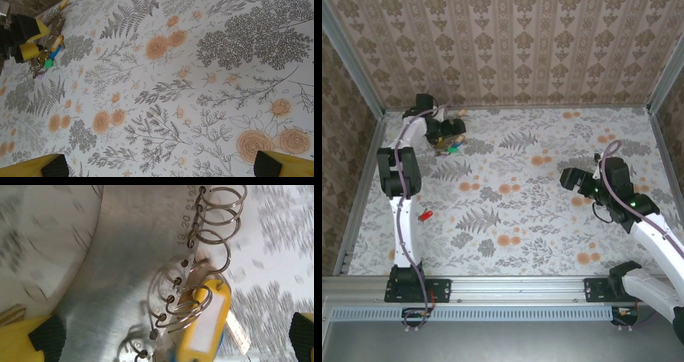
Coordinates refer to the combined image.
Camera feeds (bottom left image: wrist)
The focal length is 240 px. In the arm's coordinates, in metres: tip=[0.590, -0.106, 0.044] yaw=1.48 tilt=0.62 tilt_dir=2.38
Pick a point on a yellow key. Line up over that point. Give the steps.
Yellow key: at (205, 326)
Where the gripper would land: (157, 311)
Gap right in the picture ~ 0.025 m
Gap up in the picture ~ -0.011 m
Picture right, in the arm's axes = (cos(yaw), sin(yaw)) = (cos(1.48), sin(1.48)) = (0.091, 0.996)
Picture up, in the arm's axes = (-sin(yaw), cos(yaw)) = (-0.996, 0.091)
Move = gap right * picture right + gap up * picture up = 0.025 * (0.091, 0.996) + (-0.011) * (-0.996, 0.091) = (0.013, 0.024) m
New position = tip + move = (0.590, -0.106) + (0.013, 0.024) = (0.603, -0.082) m
Distance to move = sqrt(0.013**2 + 0.024**2) = 0.027 m
Already lined up (within 0.02 m)? 0.027 >= 0.02, so no
